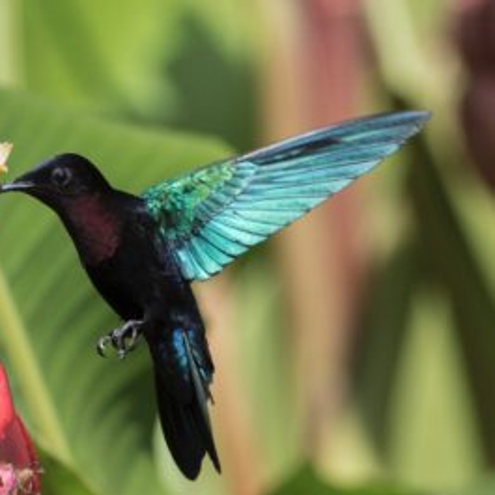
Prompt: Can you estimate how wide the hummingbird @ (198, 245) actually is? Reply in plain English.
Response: Measured across, the hummingbird @ (198, 245) comes to 10.5 cm.

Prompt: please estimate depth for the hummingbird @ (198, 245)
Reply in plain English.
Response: Measured from the camera, the hummingbird @ (198, 245) is 80.5 cm away.

